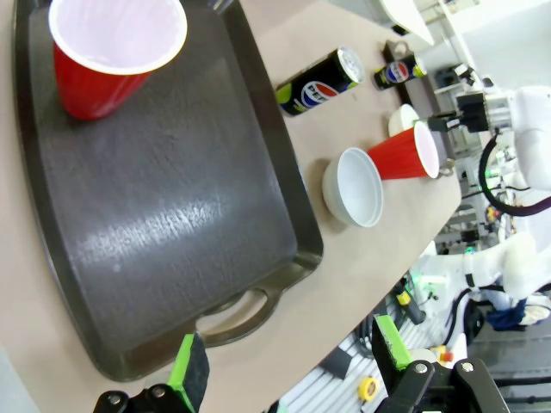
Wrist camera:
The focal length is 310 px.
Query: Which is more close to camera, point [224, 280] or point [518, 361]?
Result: point [224, 280]
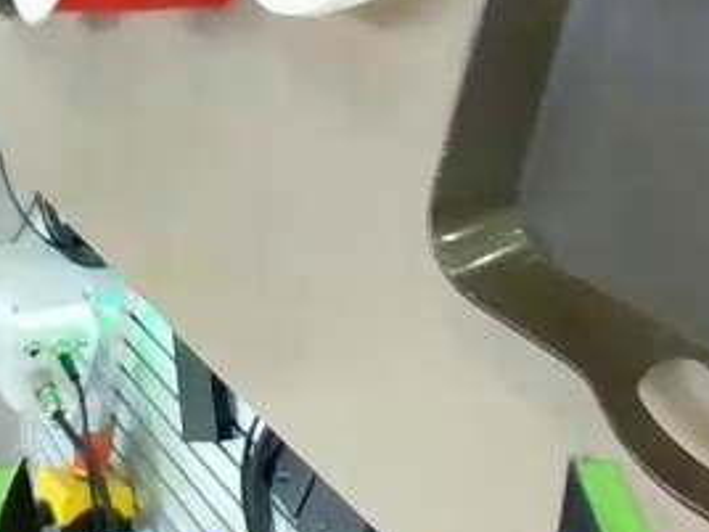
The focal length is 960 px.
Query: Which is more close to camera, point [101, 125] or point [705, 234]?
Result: point [705, 234]
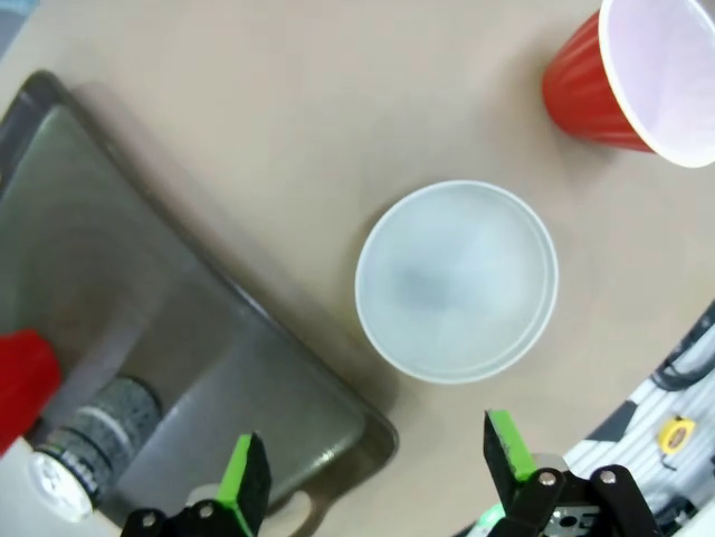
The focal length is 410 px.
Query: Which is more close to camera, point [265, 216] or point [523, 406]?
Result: point [265, 216]
